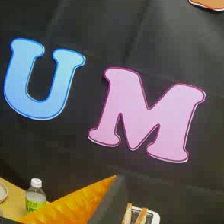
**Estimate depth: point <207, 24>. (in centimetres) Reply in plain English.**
Measured from the camera, point <207, 24> is 78.1 cm away.

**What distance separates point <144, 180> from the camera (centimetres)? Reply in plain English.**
The camera is separated from point <144, 180> by 85.5 cm.

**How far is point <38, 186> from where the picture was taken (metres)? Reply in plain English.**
Point <38, 186> sits 0.647 m from the camera.

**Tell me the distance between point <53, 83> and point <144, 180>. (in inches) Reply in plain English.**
The distance separating point <53, 83> and point <144, 180> is roughly 19.8 in.

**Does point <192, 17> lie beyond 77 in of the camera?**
Nope

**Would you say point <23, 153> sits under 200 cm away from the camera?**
Yep

